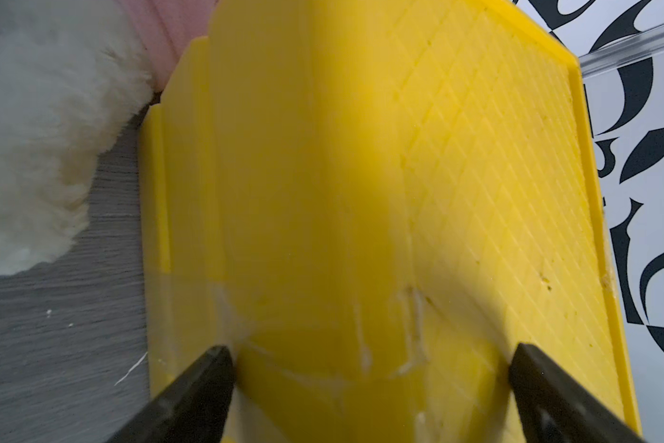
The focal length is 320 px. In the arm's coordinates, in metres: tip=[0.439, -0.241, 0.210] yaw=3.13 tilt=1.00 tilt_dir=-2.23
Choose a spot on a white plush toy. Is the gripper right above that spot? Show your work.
White plush toy: at (0, 157)
Going straight down, the gripper lands at: (366, 364)
Offset right in the picture ~ -0.098 m
Offset up in the picture ~ 0.068 m
Picture right, in the arm's axes = (cos(yaw), sin(yaw)) = (cos(3.13), sin(3.13)) = (-1.000, 0.012)
Picture up, in the arm's axes = (-sin(yaw), cos(yaw)) = (-0.012, -1.000)
Move = offset right * picture right + offset up * picture up = -0.098 * (-1.000, 0.012) + 0.068 * (-0.012, -1.000) = (0.097, -0.069) m
New position = tip + move = (0.439, -0.241) + (0.097, -0.069) = (0.536, -0.310) m
Length of the move = sqrt(0.097**2 + (-0.069)**2) = 0.119 m
Lined up (within 0.02 m)? 0.119 >= 0.02, so no
